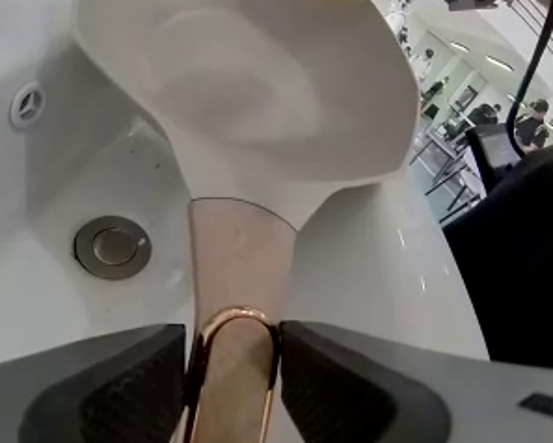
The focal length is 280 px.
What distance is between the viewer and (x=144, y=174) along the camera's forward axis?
23.4 cm

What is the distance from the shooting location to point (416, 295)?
15.3 cm

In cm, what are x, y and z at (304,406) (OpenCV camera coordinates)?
(1.1, 6.3, 9.0)

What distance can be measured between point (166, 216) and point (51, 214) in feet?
0.299

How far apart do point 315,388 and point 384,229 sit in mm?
120

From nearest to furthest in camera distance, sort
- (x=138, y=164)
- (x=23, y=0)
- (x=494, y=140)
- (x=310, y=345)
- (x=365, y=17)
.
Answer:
(x=310, y=345) < (x=23, y=0) < (x=365, y=17) < (x=138, y=164) < (x=494, y=140)

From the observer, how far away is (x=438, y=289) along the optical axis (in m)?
0.155

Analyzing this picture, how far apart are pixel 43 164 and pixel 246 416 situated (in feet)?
0.613

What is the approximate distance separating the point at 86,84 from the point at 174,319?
175 mm

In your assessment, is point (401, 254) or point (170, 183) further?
point (170, 183)

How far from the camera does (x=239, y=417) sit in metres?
0.097

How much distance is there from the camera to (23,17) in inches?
4.09

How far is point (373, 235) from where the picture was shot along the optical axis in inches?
6.93

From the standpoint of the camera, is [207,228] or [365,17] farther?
[365,17]

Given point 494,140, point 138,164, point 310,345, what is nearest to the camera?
point 310,345

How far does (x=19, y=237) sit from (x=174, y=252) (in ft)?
0.368

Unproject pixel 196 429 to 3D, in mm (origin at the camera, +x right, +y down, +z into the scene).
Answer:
(-27, 80, 93)

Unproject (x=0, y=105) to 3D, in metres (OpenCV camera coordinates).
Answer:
(-0.137, -0.055, 0.092)

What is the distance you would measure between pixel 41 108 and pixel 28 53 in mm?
34

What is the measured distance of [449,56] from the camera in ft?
13.391

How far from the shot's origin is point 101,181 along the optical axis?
20.6cm

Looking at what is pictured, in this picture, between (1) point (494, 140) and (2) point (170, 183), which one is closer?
(2) point (170, 183)

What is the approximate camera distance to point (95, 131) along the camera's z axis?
19.0cm
